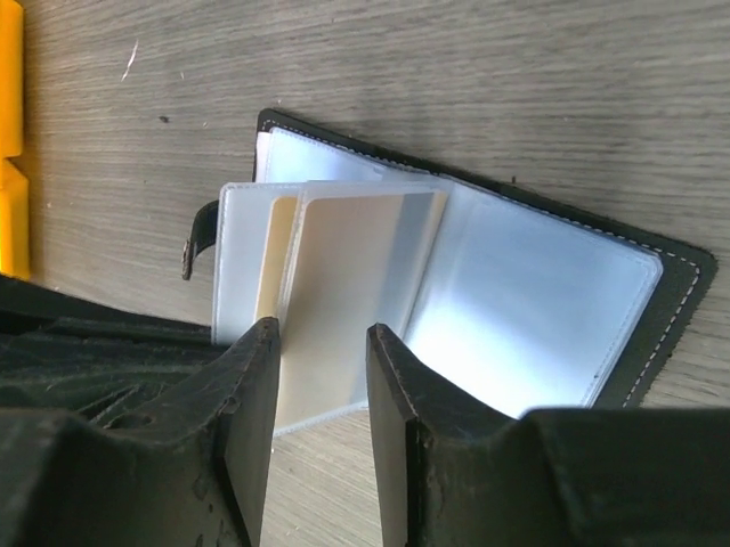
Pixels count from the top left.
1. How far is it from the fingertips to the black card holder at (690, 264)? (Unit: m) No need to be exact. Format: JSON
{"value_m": 0.10}
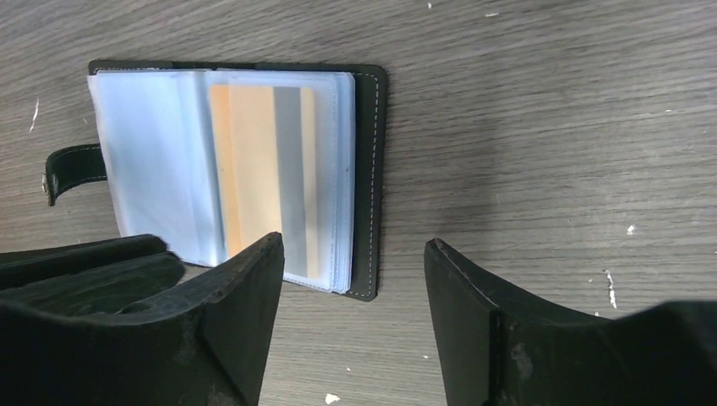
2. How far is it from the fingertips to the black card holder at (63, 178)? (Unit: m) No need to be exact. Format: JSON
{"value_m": 0.15}
